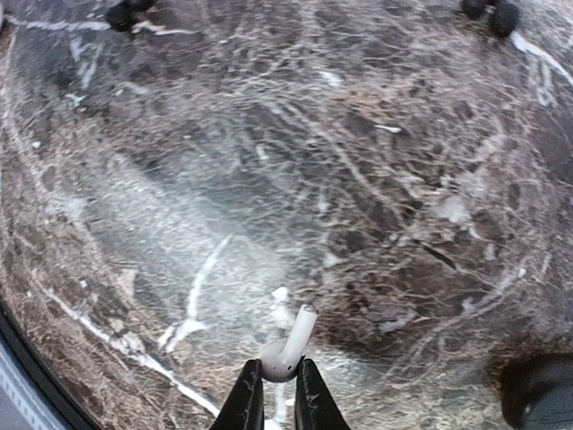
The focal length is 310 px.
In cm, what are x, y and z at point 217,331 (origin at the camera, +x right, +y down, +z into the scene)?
(-3.1, 5.2, 12.9)

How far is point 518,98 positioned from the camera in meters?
0.10

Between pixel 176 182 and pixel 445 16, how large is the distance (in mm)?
138

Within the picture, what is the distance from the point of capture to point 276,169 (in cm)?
11.9

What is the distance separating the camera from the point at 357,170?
11.3 centimetres

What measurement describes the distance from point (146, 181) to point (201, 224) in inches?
1.37

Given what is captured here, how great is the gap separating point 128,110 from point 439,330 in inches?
6.80

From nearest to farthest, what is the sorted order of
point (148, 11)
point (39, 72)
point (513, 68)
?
point (513, 68)
point (148, 11)
point (39, 72)

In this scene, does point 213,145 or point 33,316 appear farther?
point 33,316

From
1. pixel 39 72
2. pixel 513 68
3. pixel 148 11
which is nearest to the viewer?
pixel 513 68

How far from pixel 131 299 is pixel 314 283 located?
0.09 metres

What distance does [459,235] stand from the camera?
0.349ft

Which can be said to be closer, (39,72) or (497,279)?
(497,279)

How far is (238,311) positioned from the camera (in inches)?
4.99

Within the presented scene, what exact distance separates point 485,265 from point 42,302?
25.3cm

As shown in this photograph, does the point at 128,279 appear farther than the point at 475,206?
Yes

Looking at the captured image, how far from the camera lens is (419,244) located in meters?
0.11

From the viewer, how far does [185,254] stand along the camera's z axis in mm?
130

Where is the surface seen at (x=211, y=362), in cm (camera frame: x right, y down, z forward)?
(-3.5, 7.0, 13.2)

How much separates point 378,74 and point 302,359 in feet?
0.35

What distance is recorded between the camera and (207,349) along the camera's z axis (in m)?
0.13

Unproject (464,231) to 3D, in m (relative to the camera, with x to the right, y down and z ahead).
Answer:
(0.069, 0.006, 0.106)

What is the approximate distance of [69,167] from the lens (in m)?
0.14
